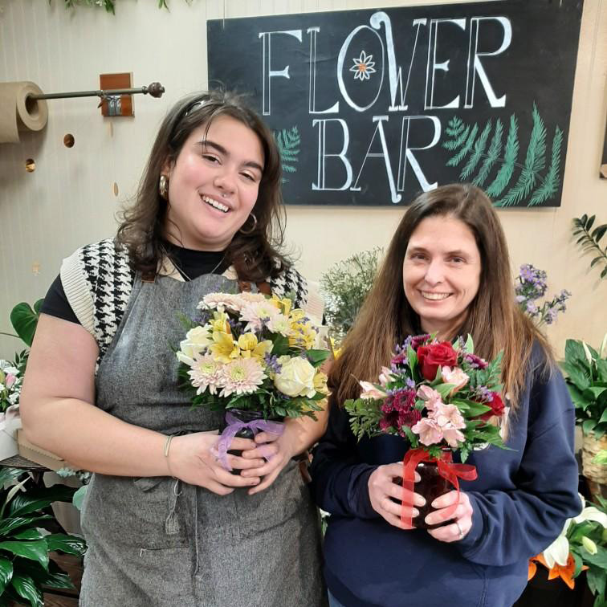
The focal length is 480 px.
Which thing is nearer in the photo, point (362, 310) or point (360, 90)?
point (362, 310)

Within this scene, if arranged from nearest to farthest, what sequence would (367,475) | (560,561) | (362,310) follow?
(367,475) < (362,310) < (560,561)

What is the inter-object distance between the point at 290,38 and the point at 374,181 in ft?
2.50

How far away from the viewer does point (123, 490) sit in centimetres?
99

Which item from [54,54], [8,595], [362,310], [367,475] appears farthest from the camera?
[54,54]

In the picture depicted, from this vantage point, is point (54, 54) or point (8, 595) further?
point (54, 54)

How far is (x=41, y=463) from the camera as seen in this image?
201cm

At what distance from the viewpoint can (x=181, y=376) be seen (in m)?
0.90

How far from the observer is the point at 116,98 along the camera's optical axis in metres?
2.44

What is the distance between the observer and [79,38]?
8.13ft

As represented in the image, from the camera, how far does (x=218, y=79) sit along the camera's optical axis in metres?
2.36

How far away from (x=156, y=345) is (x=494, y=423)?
70 centimetres

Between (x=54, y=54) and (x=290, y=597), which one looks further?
(x=54, y=54)

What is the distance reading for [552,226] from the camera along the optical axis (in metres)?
2.18

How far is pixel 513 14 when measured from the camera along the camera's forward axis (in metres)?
2.01

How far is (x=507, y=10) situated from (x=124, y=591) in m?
2.42

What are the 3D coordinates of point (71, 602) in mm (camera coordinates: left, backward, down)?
(1058, -2203, 1366)

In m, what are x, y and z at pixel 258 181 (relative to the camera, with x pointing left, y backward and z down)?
(0.10, -1.12, -0.28)

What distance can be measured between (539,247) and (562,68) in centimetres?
75

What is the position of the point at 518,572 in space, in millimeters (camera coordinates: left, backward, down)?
(-451, -1014, 564)

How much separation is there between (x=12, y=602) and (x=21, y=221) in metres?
1.93

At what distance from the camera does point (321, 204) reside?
7.74 feet

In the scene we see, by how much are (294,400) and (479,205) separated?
606 mm
